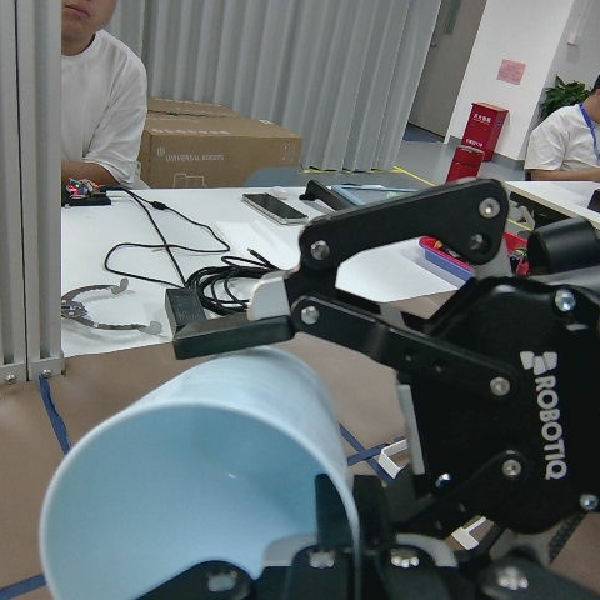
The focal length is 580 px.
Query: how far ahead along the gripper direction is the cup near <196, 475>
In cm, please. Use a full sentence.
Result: The remaining forward travel before the fingers are even with the cup near <196, 475> is 3.7cm.
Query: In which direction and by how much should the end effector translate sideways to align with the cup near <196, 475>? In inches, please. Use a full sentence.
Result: Compared with the fingertips, the cup near <196, 475> sits off to the side by 2.0in to the left.
